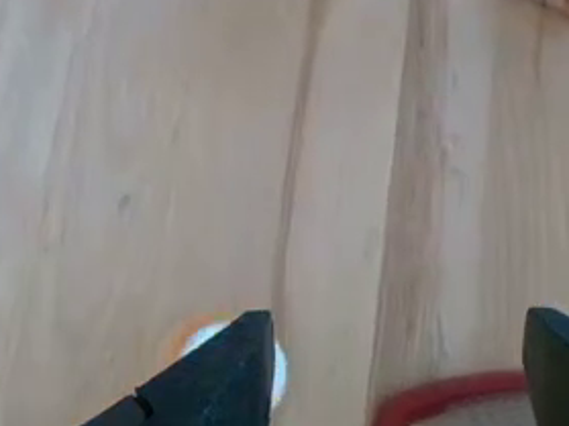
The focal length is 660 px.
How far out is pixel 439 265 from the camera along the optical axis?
28.9cm

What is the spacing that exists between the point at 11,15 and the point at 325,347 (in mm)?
181

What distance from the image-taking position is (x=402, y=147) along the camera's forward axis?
11.59 inches

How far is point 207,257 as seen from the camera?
26.6cm

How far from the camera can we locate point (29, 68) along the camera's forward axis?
0.263m

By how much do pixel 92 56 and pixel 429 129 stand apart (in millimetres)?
148

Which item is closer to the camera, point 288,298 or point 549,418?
point 549,418

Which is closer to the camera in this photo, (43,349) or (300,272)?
(43,349)

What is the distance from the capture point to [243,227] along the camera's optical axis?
0.272 meters

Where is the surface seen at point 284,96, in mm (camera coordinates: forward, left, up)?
(286, -1, 50)

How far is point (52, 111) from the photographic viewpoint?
0.263m

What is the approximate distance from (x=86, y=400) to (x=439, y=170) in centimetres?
17.5

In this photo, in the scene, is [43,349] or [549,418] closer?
[549,418]

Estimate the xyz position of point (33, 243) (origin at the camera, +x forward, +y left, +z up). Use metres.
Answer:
(0.253, 0.093, -0.011)

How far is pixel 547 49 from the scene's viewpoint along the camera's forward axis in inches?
12.64

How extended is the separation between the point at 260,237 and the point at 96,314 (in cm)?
6.9

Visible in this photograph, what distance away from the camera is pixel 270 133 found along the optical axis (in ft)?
0.923

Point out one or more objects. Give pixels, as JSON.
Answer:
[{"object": "cap", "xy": [207, 335]}]
